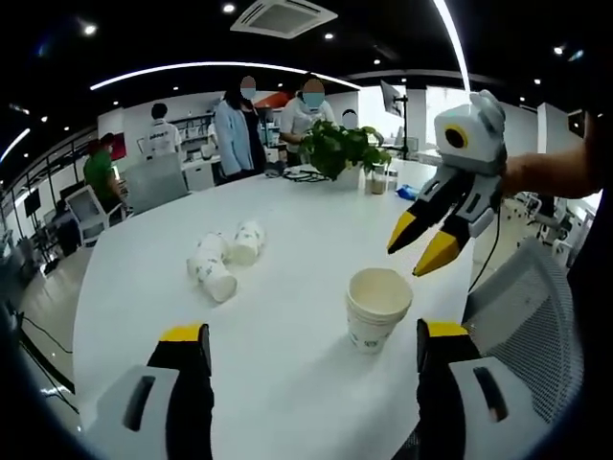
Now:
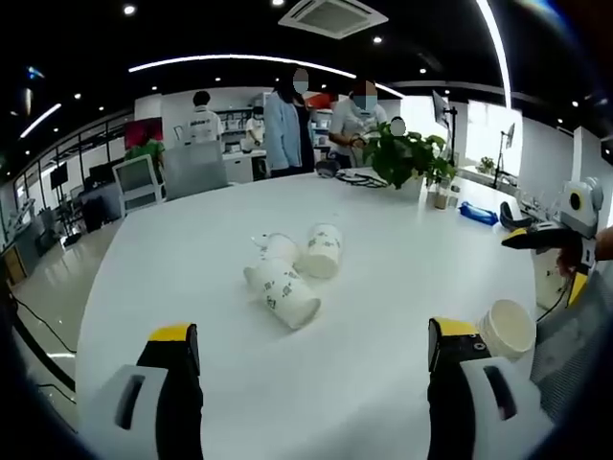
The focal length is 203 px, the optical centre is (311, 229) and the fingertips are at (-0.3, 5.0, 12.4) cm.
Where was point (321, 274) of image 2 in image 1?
[245, 261]
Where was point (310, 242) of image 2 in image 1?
[236, 236]
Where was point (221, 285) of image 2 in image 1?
[173, 277]
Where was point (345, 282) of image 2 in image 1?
[265, 266]
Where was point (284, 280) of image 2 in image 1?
[208, 264]
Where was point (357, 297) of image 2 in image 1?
[271, 276]
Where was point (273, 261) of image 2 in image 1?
[202, 252]
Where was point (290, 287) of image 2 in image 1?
[211, 269]
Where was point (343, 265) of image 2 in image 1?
[265, 253]
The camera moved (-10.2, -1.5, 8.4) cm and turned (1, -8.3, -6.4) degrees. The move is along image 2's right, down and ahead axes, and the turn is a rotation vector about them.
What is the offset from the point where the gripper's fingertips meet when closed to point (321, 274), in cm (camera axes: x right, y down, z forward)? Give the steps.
In image 1: (245, 261)
Lens distortion: too large to triangulate
Depth ~ 34.2 cm
Right of the camera = (x - centre x) * depth / focal length = (321 - 311) * 34.2 / 203 = 1.7 cm
Down from the camera = (y - centre y) * depth / focal length = (274 - 229) * 34.2 / 203 = 7.6 cm
Offset = (right, down, depth) - fingertips = (1.7, 7.6, 34.2) - (-0.3, 5.0, 12.4) = (2.0, 2.6, 21.8) cm
Between the fingers? no
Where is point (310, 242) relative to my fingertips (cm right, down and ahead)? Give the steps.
In image 1: (236, 236)
Lens distortion: too large to triangulate
Depth ~ 35.6 cm
Right of the camera = (x - centre x) * depth / focal length = (310 - 311) * 35.6 / 203 = -0.2 cm
Down from the camera = (y - centre y) * depth / focal length = (242 - 229) * 35.6 / 203 = 2.3 cm
Offset = (right, down, depth) - fingertips = (-0.2, 2.3, 35.6) - (-0.3, 5.0, 12.4) = (0.1, -2.7, 23.2) cm
Between the fingers? no
